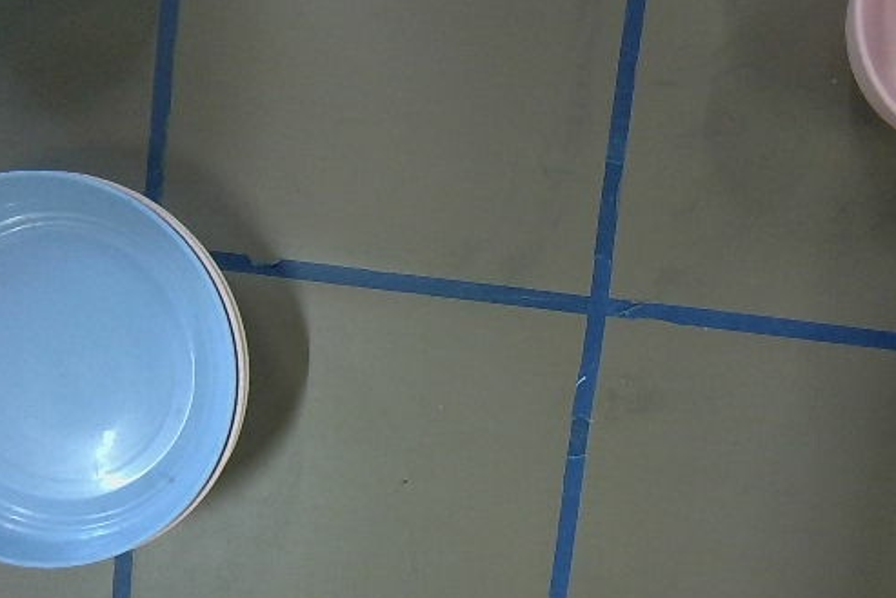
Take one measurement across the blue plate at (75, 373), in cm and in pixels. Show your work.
Actual size ≈ 20.1 cm
Edge pixels: (72, 173), (72, 564)
Size in pixels = 564 - 173 = 391 px
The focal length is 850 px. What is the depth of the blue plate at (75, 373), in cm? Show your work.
Depth = focal length * actual size / size in pixels = 850 * 20.1 / 391 = 43.7 cm
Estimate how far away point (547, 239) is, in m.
0.46
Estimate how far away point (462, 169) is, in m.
0.46
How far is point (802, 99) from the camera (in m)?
0.45
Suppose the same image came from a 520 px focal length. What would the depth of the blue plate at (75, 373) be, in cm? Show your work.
Depth = focal length * actual size / size in pixels = 520 * 20.1 / 391 = 26.7 cm
